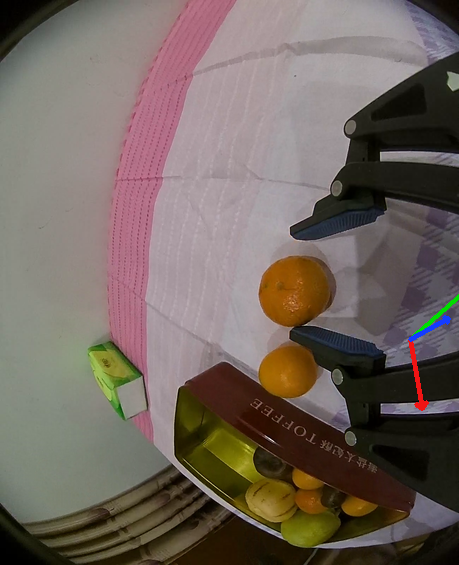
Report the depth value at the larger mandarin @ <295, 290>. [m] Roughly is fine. The depth is 0.11 m.
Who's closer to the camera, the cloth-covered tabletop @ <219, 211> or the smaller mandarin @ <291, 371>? The smaller mandarin is the nearer one.
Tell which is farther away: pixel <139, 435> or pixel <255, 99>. Pixel <139, 435> is farther.
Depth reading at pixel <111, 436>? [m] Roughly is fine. Approximately 0.44 m.
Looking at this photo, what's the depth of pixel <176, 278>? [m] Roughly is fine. It's 0.22 m away.
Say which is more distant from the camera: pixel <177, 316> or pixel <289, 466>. Pixel <177, 316> is further away.
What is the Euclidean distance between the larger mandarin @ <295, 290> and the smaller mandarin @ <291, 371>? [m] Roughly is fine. Around 0.05 m.
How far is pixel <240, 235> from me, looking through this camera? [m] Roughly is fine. The depth is 0.16 m.
